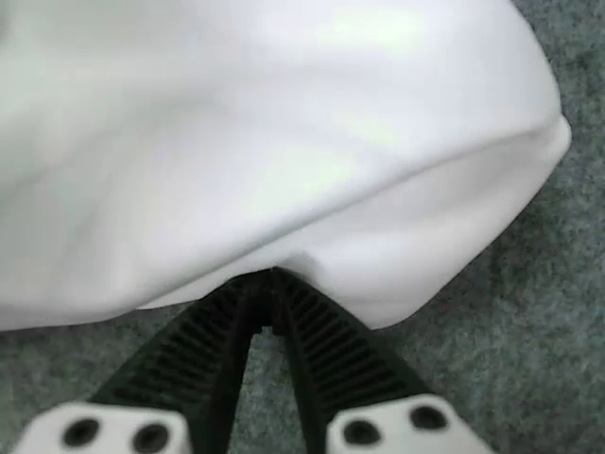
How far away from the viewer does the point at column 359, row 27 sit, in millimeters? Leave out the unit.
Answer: 127
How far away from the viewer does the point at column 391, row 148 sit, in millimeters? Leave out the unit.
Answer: 111
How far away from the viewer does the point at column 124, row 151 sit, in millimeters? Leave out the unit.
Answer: 130
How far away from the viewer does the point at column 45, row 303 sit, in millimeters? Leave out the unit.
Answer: 122
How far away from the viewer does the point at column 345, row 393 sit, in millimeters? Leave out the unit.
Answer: 81
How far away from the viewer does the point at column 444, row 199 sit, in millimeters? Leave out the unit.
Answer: 119
